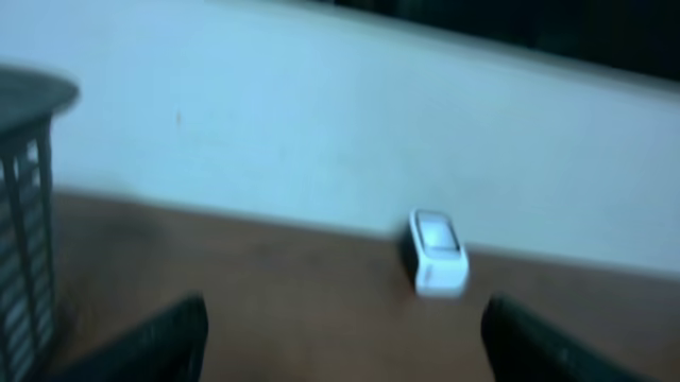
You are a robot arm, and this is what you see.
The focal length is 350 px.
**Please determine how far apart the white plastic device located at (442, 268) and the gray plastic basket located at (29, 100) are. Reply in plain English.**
The distance from the white plastic device located at (442, 268) to the gray plastic basket located at (29, 100) is 20.4 in.

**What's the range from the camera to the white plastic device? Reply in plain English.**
The scene depth at the white plastic device is 21.5 in.

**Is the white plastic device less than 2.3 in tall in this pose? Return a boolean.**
false

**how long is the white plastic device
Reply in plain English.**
The object referred to as the white plastic device is roughly 5.7 in long.

